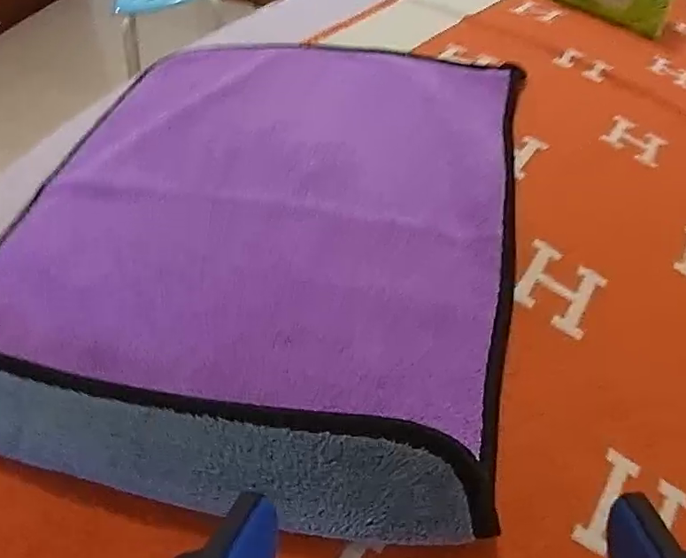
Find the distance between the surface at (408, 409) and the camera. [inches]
8.4 inches
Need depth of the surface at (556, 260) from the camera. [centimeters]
27.1 centimeters
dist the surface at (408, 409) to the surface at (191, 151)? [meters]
0.209 meters
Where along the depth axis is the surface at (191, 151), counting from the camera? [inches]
12.6 inches
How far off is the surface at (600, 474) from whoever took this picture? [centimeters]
19.6 centimeters
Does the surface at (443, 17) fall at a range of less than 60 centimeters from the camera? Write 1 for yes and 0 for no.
1
